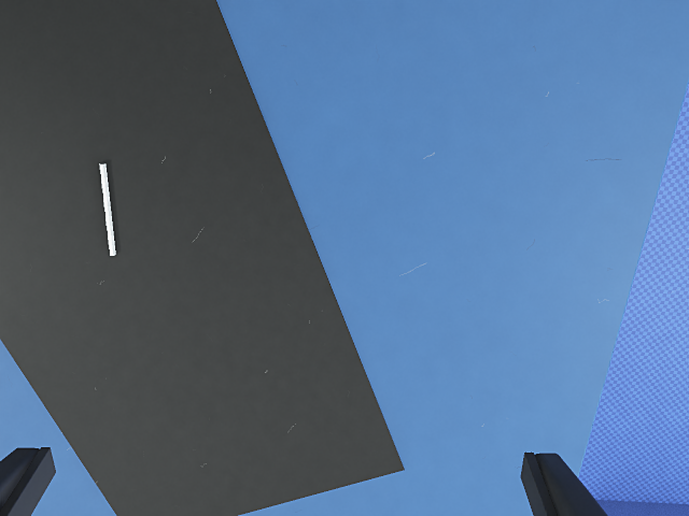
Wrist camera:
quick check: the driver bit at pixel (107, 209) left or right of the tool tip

left

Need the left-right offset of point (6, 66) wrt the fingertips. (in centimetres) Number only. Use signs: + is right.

-18.5

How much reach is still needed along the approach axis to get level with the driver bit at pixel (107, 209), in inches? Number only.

10.6

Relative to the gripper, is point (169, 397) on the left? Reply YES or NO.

YES

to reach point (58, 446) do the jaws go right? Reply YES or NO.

NO

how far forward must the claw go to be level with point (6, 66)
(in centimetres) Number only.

27.4

